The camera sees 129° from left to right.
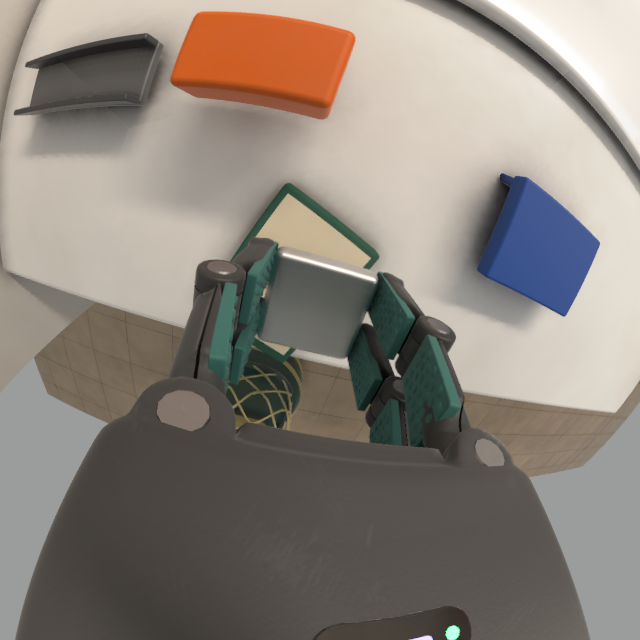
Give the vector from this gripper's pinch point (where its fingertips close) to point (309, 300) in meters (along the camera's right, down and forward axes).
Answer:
(-0.003, -0.008, 0.002)

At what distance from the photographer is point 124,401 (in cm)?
160.7

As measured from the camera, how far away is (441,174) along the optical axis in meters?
0.191

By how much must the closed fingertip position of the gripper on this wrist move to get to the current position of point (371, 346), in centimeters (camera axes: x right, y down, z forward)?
(2.6, 1.3, 0.1)

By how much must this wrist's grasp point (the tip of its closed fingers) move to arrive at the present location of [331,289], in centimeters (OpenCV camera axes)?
(0.7, -1.3, -0.1)

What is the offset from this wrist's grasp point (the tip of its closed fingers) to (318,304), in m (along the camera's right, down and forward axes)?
(0.002, -0.006, 0.003)

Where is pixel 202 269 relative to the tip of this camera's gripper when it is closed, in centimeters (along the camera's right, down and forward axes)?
(-3.2, -1.4, -5.1)

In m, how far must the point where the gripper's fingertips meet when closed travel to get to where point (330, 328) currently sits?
0.013

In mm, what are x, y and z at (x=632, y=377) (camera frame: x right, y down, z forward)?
(692, 127, 340)

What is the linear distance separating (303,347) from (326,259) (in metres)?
0.046

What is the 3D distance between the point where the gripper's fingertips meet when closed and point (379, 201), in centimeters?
12.7

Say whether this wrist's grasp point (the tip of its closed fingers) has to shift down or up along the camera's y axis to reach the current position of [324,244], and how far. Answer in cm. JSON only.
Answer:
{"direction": "up", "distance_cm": 5.4}

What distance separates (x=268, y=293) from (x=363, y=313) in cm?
4.6

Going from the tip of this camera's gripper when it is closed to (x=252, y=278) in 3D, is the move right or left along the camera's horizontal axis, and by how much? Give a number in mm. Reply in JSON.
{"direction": "left", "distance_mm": 20}

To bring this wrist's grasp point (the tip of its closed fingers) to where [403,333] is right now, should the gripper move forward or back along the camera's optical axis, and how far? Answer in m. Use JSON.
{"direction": "back", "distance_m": 0.029}

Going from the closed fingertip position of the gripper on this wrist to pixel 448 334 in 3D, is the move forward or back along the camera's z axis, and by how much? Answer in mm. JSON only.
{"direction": "back", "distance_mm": 38}

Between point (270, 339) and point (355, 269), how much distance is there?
5.4cm

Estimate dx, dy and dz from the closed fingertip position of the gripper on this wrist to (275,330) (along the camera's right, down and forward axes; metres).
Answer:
(-0.020, 0.006, 0.009)

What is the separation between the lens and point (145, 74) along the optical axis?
12.6 cm

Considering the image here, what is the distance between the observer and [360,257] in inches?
8.20
